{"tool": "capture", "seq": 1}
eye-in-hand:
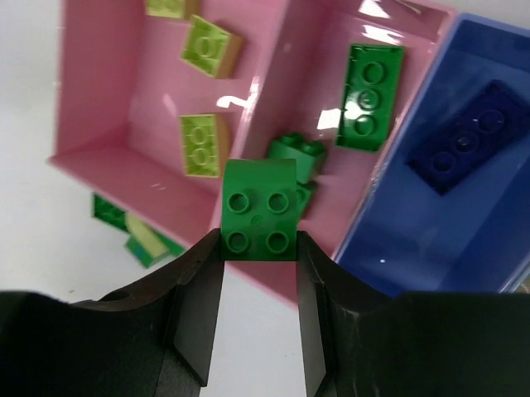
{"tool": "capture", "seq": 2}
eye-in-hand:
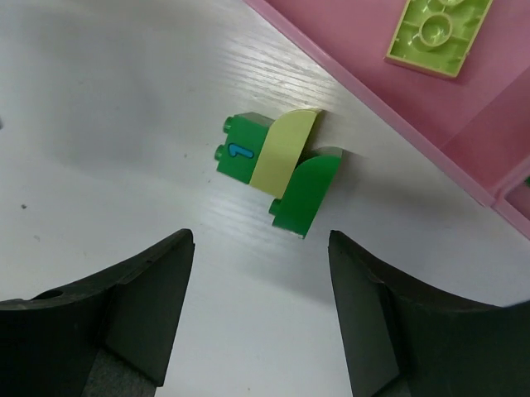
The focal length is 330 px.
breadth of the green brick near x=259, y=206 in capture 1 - 3 centimeters
